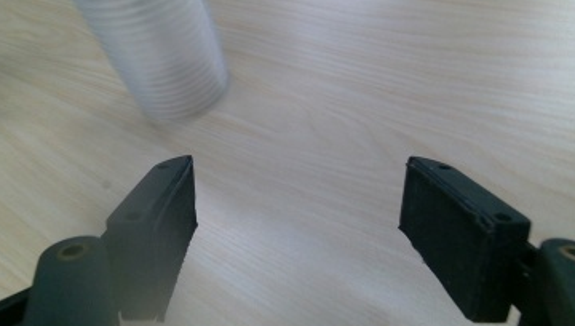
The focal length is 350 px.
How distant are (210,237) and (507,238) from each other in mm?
138

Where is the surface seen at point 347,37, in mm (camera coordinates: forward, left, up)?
(266, -45, 96)

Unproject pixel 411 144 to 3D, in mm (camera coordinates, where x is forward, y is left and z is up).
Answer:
(198, -69, 10)

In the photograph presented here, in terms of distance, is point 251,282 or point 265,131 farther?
point 265,131

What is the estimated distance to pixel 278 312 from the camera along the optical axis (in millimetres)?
152

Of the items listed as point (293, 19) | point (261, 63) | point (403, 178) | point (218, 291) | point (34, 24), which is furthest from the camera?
point (34, 24)

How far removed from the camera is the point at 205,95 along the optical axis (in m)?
0.225

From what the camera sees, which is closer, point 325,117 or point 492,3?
point 325,117

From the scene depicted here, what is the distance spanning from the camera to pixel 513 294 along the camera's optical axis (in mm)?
74

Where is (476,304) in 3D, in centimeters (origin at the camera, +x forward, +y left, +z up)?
(7.5, -3.9, -3.0)

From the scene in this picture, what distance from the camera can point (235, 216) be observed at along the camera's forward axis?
7.22 inches

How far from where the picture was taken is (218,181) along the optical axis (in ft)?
0.650

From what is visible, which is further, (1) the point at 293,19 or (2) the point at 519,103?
(1) the point at 293,19

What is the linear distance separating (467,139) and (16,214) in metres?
0.266

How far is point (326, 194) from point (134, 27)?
133 millimetres

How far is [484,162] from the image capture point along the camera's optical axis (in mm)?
186

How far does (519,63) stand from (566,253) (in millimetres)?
203

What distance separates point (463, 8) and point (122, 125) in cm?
26.8

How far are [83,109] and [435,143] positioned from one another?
0.244 metres

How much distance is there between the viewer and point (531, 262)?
0.233 feet

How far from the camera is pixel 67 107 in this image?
0.844ft

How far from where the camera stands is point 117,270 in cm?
6.8

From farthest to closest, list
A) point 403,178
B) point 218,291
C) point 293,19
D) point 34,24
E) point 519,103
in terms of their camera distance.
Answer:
point 34,24 → point 293,19 → point 519,103 → point 403,178 → point 218,291
